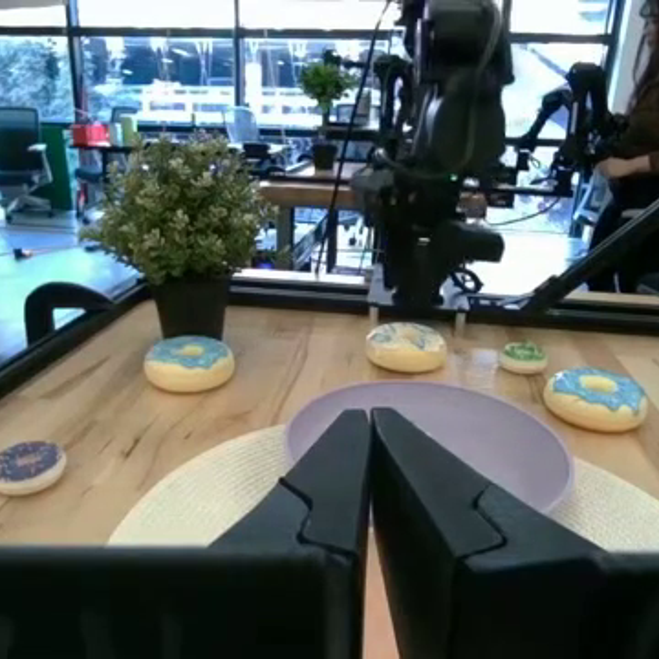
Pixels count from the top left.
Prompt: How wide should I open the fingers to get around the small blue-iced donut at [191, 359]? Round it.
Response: For the small blue-iced donut at [191, 359], the width is 3 inches.

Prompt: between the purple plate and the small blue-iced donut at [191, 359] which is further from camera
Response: Between the small blue-iced donut at [191, 359] and the purple plate, the one that lies farther from the camera is the small blue-iced donut.

